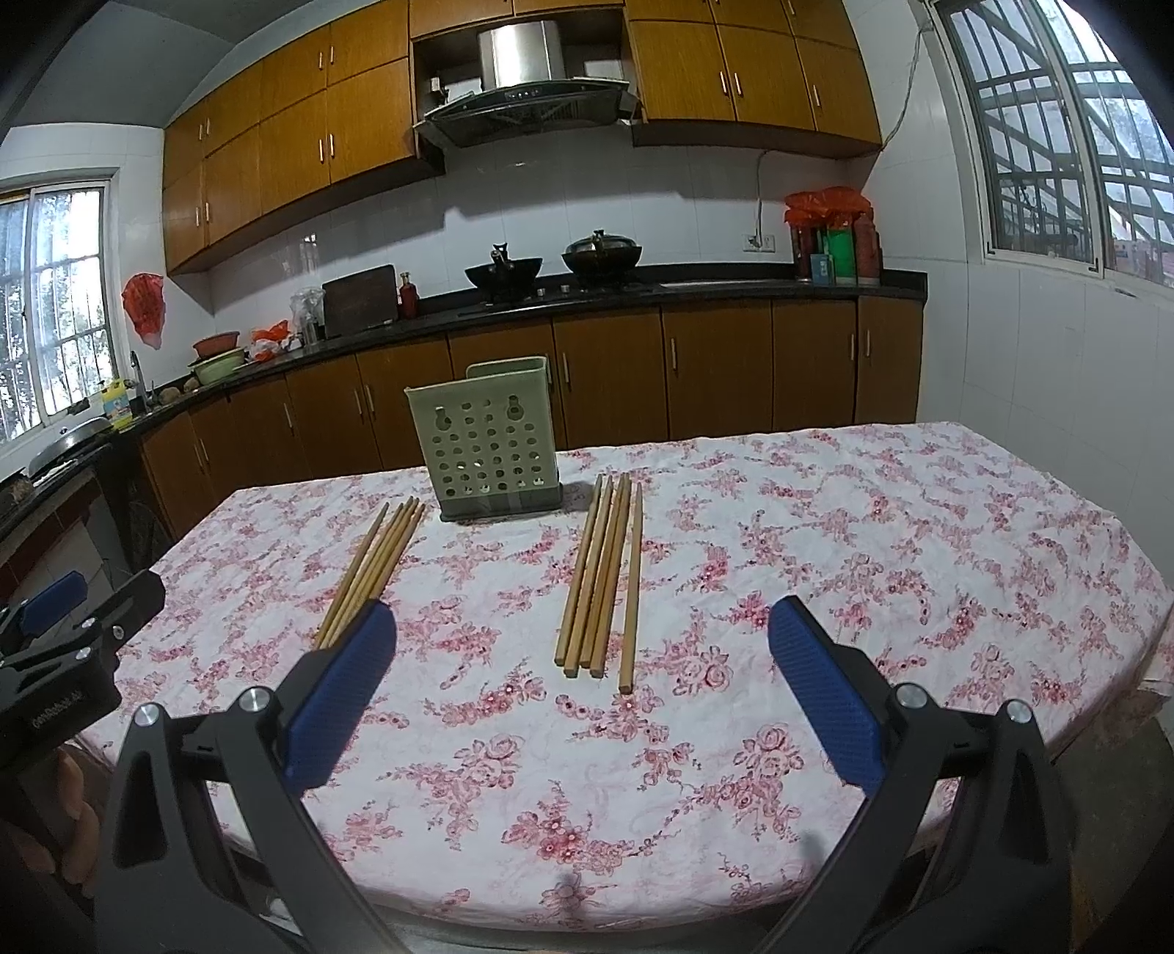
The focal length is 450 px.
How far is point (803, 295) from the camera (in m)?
1.430
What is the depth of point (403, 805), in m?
0.177
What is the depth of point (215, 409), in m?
1.487
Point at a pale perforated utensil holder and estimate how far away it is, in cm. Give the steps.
Pixel: (483, 428)
Edge pixels: (421, 447), (552, 432)
Size in the image = sqrt((552 - 421)^2 + (447 - 432)^2) = 132 px
Actual size ≈ 13.0 cm
Distance from the camera = focal length * actual size / size in the image = 450 * 13.0 / 132 = 44.3 cm
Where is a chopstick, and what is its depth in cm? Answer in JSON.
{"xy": [585, 541], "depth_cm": 38.6}
